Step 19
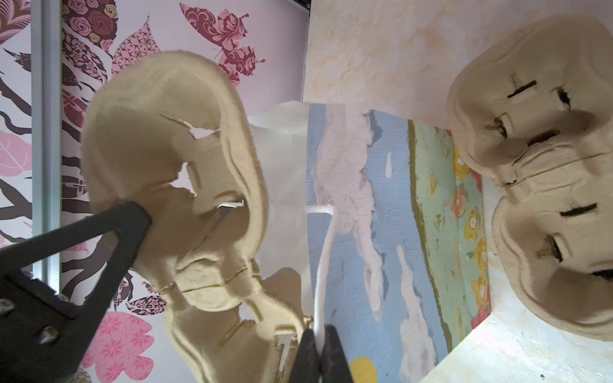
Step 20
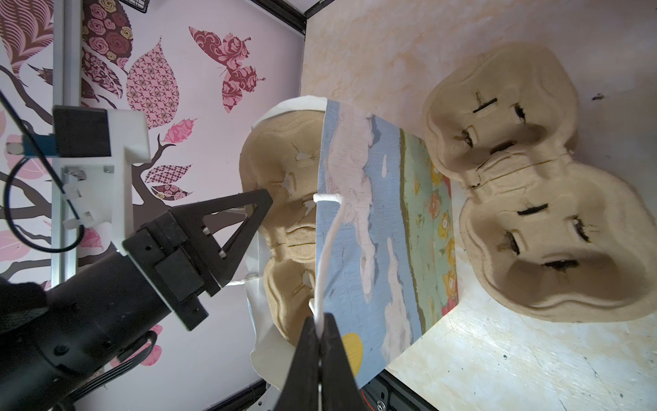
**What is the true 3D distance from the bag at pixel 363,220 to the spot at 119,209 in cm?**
16.2 cm

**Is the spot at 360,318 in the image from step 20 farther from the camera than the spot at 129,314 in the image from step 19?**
No

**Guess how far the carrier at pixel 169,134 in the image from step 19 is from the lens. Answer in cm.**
16.1 cm

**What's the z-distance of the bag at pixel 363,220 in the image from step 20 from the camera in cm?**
17.7 cm

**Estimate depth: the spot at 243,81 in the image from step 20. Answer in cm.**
58.9 cm

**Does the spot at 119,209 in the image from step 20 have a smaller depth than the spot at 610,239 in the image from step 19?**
Yes

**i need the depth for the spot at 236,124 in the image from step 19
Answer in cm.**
11.5 cm

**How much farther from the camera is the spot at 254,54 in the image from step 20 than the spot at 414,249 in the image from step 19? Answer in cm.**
39.7 cm

